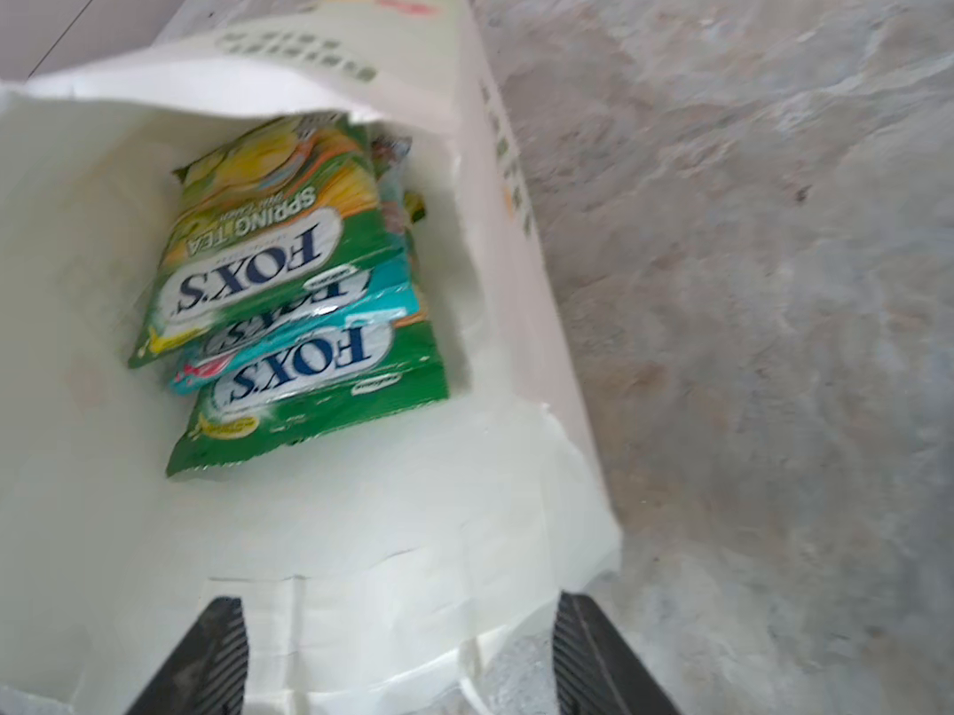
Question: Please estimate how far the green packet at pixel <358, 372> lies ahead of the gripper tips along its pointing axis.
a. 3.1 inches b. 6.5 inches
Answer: b

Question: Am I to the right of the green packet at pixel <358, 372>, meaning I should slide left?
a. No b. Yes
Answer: b

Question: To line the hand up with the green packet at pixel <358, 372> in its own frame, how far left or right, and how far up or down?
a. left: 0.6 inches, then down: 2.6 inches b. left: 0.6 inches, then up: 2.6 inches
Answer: a

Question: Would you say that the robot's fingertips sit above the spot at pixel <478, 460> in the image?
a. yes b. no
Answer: b

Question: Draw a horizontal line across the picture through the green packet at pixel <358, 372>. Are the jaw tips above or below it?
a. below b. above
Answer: a

